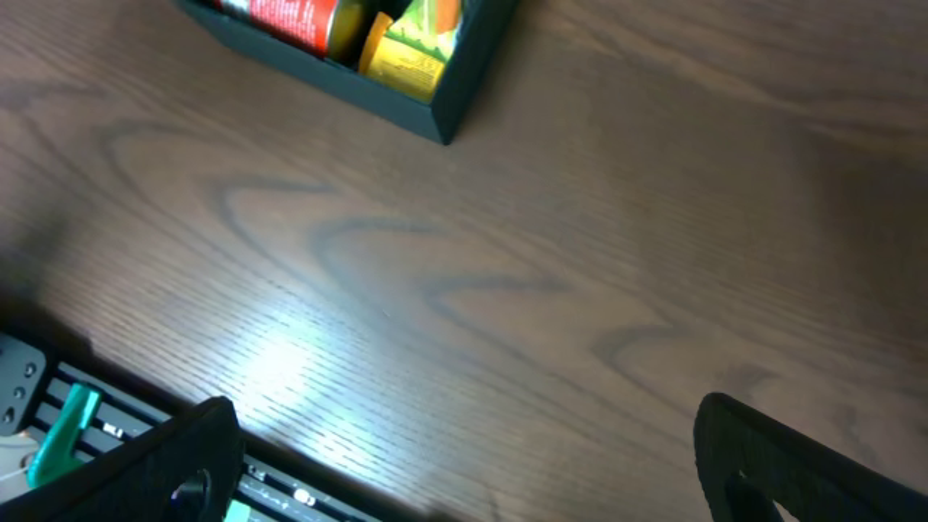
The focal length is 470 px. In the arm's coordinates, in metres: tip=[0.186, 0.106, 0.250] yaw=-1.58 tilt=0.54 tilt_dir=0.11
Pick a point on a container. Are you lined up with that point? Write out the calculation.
Container: at (429, 118)
Spot straight below the gripper: (486, 342)
Offset right in the image ≈ -0.035 m
Offset up in the image ≈ 0.150 m
Image right, in the arm's axes = (cos(yaw), sin(yaw)) = (cos(-1.58), sin(-1.58)) = (-0.009, -1.000)
Image up, in the arm's axes = (-sin(yaw), cos(yaw)) = (1.000, -0.009)
Move = offset right × image right + offset up × image up = -0.035 × (-0.009, -1.000) + 0.150 × (1.000, -0.009) = (0.150, 0.034) m
Target = tip + move = (0.186, 0.106) + (0.150, 0.034) = (0.336, 0.140) m
Distance to move = √(0.150² + 0.034²) = 0.154 m
Lined up (within 0.02 m)? 0.154 ≥ 0.02, so no
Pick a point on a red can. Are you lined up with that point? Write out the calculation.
Red can: at (321, 23)
Spot straight below the gripper: (486, 342)
Offset right in the image ≈ -0.106 m
Offset up in the image ≈ 0.212 m
Image right, in the arm's axes = (cos(yaw), sin(yaw)) = (cos(-1.58), sin(-1.58)) = (-0.009, -1.000)
Image up, in the arm's axes = (-sin(yaw), cos(yaw)) = (1.000, -0.009)
Move = offset right × image right + offset up × image up = -0.106 × (-0.009, -1.000) + 0.212 × (1.000, -0.009) = (0.213, 0.104) m
Target = tip + move = (0.186, 0.106) + (0.213, 0.104) = (0.399, 0.210) m
Distance to move = √(0.213² + 0.104²) = 0.237 m
Lined up (within 0.02 m)? 0.237 ≥ 0.02, so no
